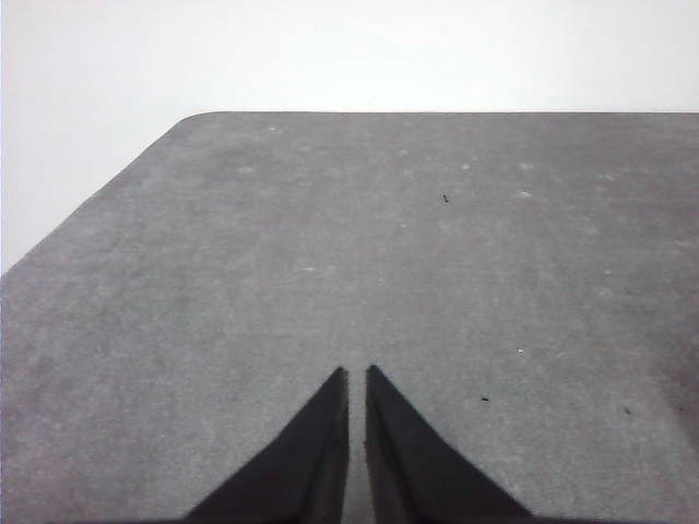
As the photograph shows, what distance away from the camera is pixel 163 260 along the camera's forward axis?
15.34 inches

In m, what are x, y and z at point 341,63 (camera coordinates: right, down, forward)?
(-0.022, -0.272, 0.680)

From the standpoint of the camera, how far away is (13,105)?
71.7cm

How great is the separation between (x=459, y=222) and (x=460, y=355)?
0.170 m

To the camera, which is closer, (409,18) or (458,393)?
(458,393)

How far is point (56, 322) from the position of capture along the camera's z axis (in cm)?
32.7

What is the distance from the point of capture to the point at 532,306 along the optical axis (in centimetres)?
33.6

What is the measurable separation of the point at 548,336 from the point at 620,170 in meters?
0.303

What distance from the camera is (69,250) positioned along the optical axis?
0.405 meters

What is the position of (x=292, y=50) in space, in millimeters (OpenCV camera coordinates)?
(-89, -287, 673)

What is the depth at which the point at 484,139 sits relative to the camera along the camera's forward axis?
617 mm

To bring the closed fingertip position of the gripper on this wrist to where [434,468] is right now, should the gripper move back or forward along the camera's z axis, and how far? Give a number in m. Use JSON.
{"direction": "back", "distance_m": 0.046}

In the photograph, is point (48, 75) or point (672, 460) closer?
point (672, 460)

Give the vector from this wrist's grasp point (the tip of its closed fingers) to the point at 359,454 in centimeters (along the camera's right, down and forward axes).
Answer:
(0.0, 6.4, 11.8)

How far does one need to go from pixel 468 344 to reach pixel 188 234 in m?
0.255

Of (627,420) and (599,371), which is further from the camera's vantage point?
(599,371)

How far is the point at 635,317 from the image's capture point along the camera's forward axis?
325mm

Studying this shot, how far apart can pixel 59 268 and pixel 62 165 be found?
1.549 feet

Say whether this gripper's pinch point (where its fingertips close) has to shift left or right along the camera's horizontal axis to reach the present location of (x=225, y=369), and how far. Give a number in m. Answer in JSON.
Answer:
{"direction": "left", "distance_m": 0.078}

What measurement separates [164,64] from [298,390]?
58.5 cm

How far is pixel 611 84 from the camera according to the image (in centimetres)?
68.3

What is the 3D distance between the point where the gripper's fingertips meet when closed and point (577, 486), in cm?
15.8

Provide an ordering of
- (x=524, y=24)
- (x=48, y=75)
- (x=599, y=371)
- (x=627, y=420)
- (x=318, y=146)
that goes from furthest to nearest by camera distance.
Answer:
(x=48, y=75) → (x=524, y=24) → (x=318, y=146) → (x=599, y=371) → (x=627, y=420)

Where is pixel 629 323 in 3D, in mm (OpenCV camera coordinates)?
(174, 39, 320)

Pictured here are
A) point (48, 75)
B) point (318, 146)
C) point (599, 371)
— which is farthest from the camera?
point (48, 75)

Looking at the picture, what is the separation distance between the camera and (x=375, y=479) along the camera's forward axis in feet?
0.343

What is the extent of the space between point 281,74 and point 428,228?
38.8 cm
